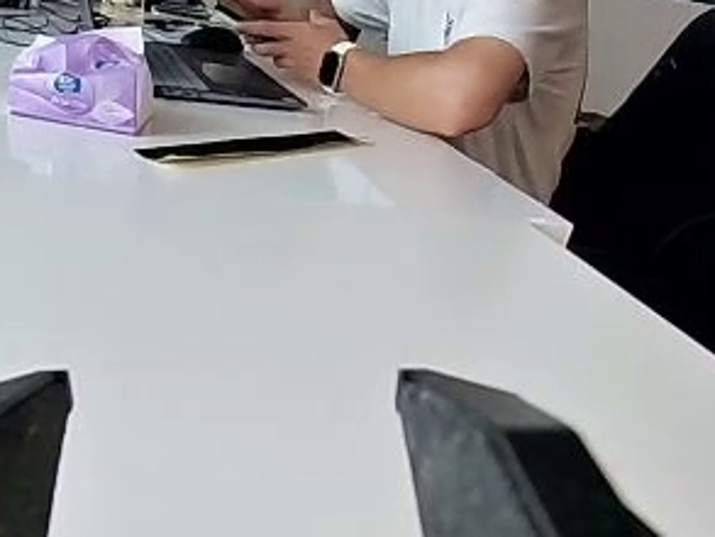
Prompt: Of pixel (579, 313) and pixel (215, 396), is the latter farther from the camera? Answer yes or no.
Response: no

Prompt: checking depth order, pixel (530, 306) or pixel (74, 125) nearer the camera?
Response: pixel (530, 306)

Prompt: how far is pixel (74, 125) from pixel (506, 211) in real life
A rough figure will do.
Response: 15 inches

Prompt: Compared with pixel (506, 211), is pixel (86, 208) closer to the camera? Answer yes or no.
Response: yes

